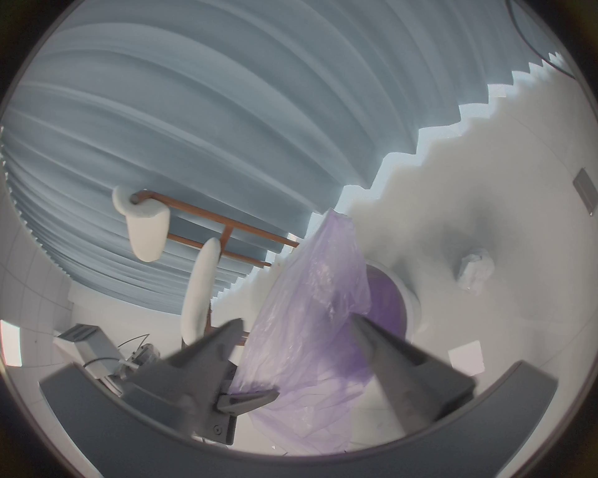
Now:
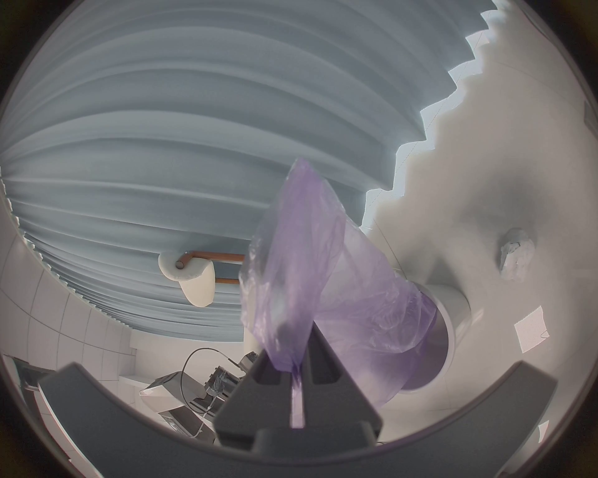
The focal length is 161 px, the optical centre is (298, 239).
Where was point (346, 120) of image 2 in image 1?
[349, 109]
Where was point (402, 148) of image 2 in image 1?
[391, 155]
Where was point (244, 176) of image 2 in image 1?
[233, 127]
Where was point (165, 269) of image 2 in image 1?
[118, 201]
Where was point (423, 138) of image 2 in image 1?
[413, 153]
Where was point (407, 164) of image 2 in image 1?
[391, 171]
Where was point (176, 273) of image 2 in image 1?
[128, 207]
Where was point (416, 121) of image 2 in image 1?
[412, 136]
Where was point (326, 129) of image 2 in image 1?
[329, 110]
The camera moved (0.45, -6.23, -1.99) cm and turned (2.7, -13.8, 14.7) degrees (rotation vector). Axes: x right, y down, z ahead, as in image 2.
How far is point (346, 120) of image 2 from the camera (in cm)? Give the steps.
Match in image 1: (349, 109)
Lens distortion: too large to triangulate
Estimated depth ≈ 38.4 cm
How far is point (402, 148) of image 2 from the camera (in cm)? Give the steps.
Match in image 1: (391, 155)
Lens distortion: too large to triangulate
Estimated depth ≈ 47.5 cm
